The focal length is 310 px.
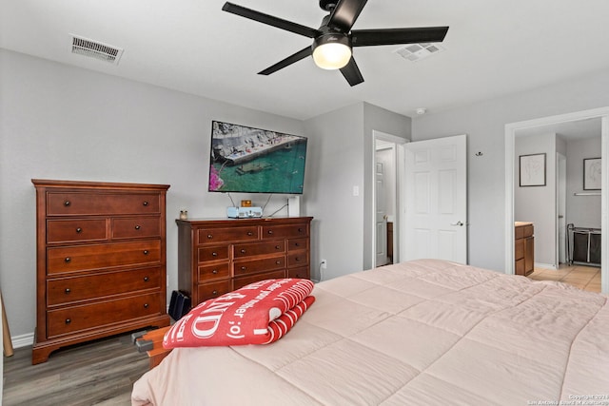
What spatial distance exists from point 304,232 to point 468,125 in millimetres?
2465

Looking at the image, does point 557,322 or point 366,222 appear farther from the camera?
point 366,222

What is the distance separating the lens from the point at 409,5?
1.98 m

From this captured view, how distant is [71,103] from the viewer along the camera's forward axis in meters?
2.85

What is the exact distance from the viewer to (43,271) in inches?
92.1

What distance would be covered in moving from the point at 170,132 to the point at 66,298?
186cm

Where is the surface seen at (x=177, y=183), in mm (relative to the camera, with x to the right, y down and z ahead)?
(-1418, -223, 3488)

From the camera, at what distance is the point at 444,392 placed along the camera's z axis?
0.80 metres

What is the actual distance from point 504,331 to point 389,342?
0.44 metres

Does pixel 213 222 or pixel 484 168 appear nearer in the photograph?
pixel 213 222

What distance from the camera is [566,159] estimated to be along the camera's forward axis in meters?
5.73

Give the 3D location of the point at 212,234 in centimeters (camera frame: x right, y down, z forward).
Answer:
(-93, 32, 318)

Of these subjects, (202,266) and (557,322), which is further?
(202,266)

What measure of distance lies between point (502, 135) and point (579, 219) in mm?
3499

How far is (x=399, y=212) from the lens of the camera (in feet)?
14.9

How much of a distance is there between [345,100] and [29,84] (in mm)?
3066

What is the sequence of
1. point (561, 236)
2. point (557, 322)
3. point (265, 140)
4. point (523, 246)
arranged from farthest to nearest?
1. point (561, 236)
2. point (523, 246)
3. point (265, 140)
4. point (557, 322)

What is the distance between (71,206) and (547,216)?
670cm

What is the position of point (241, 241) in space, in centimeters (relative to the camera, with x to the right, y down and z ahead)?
(-69, 41, 341)

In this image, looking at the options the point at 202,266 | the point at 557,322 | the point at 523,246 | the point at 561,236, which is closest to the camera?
the point at 557,322

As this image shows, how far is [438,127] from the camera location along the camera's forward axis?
4.22m

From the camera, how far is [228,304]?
3.98ft

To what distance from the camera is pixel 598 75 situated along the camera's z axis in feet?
9.76
